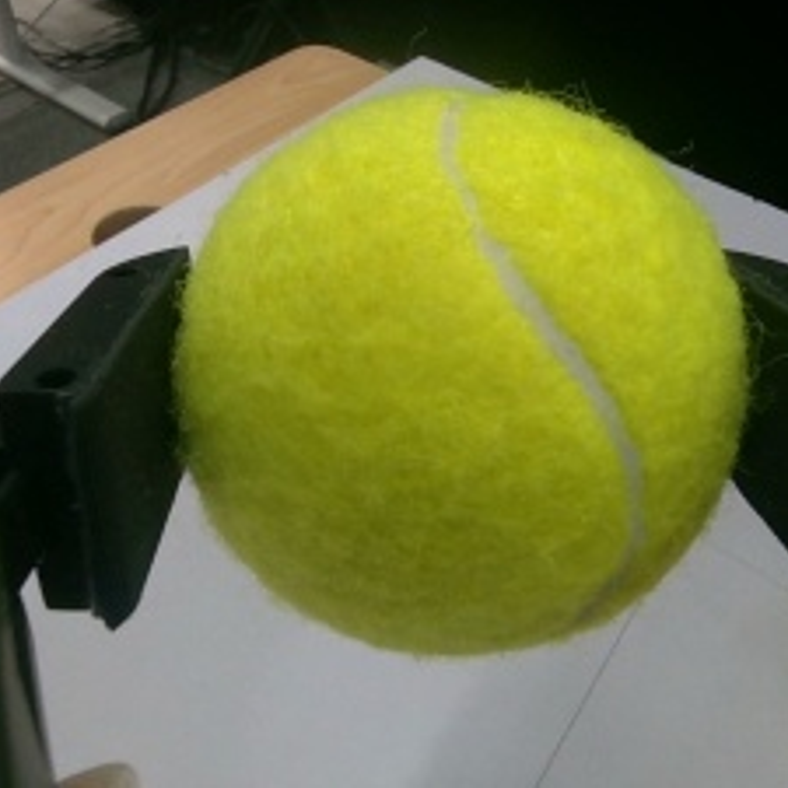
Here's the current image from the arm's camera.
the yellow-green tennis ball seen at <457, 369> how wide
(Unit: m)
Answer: 0.067
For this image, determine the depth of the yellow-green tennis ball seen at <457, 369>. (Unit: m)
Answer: 0.074
